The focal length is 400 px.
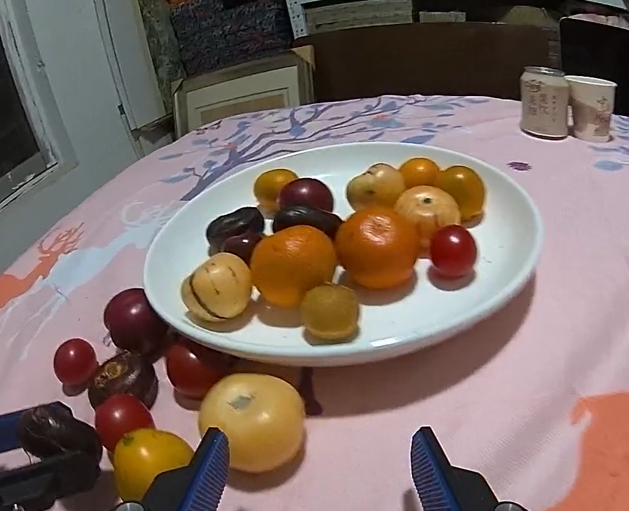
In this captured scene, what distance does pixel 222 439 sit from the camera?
105 millimetres

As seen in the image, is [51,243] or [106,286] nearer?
[106,286]

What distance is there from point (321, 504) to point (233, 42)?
1759 mm

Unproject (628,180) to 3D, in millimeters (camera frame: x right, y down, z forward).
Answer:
(316, -97, 310)

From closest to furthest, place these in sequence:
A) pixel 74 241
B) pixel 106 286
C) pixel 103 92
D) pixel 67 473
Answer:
pixel 67 473 < pixel 106 286 < pixel 74 241 < pixel 103 92

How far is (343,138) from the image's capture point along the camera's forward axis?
0.510m

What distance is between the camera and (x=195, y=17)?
4.917 ft

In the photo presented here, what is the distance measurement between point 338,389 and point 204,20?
1.804m

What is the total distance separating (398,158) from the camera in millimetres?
338

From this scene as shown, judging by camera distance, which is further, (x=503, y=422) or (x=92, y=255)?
(x=92, y=255)

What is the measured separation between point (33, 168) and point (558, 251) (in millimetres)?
1586

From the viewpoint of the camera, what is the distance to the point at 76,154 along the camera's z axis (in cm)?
128.7

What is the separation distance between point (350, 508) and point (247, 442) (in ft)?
0.151

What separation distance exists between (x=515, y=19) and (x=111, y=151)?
157.3cm

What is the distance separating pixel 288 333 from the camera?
0.202 m

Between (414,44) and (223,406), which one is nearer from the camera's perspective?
(223,406)

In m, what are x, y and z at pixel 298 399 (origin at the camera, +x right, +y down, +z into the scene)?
(-0.006, 0.056, 0.148)

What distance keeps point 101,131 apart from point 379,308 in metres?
1.549

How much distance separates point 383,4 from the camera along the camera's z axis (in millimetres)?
1211

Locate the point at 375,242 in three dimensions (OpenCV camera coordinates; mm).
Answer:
(31, -7, 201)

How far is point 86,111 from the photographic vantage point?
4.235 ft

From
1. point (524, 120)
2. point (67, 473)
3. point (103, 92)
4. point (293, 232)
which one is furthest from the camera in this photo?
point (103, 92)

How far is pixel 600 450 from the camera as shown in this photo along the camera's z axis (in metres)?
0.115
